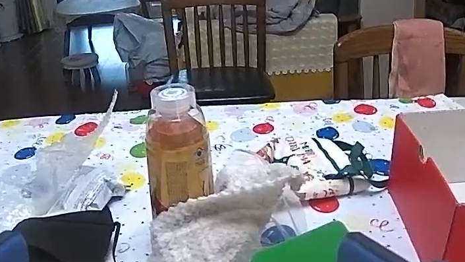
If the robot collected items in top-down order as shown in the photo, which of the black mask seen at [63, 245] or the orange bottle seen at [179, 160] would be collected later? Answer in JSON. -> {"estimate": "the black mask"}
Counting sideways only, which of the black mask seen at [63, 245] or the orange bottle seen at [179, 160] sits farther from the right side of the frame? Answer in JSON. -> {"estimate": "the black mask"}
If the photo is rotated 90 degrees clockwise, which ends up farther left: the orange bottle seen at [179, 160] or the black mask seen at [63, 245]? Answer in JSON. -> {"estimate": "the black mask"}
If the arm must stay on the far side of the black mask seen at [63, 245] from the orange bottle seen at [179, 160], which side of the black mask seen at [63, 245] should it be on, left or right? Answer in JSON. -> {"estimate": "left"}
